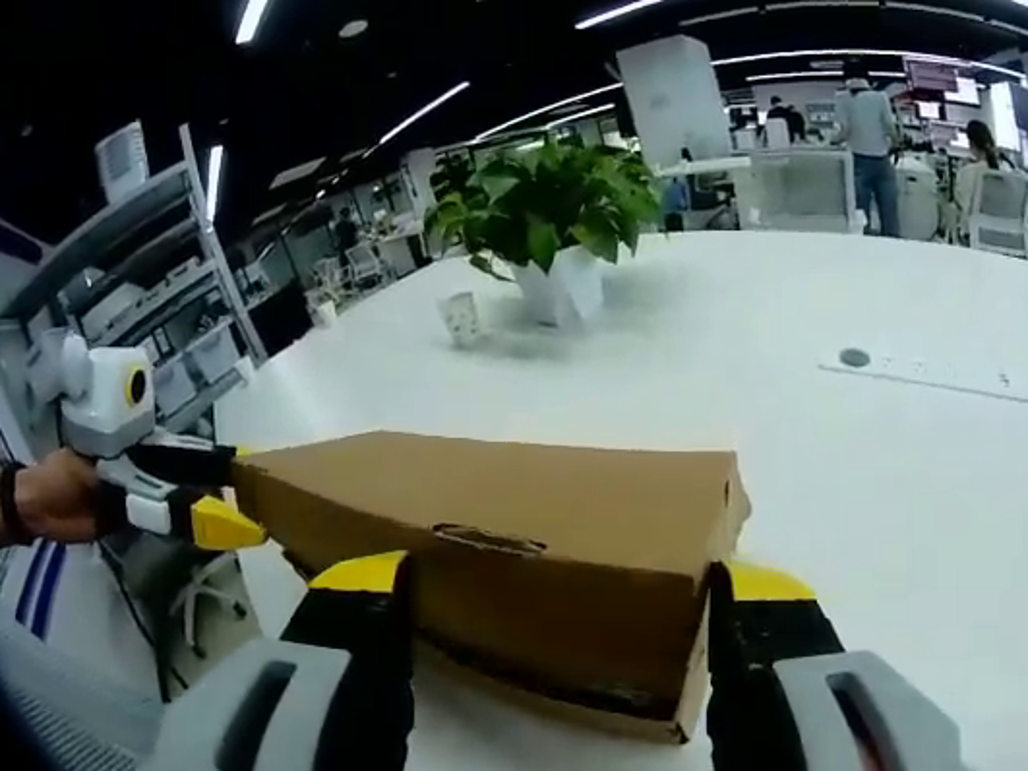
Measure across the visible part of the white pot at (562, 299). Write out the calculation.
Physical span: about 13.5 cm
Edge pixels: (524, 301), (600, 277)
Apparent span = sqrt((600 - 524)^2 + (301 - 277)^2) = 80 px
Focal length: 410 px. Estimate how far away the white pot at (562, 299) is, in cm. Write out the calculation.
Depth = focal length * physical span / apparent span = 410 * 13.5 / 80 = 69.2 cm
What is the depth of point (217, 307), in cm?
390.0
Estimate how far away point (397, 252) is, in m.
5.027
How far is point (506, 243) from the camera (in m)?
0.601
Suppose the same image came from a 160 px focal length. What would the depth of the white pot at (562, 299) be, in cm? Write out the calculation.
Depth = focal length * physical span / apparent span = 160 * 13.5 / 80 = 27.0 cm
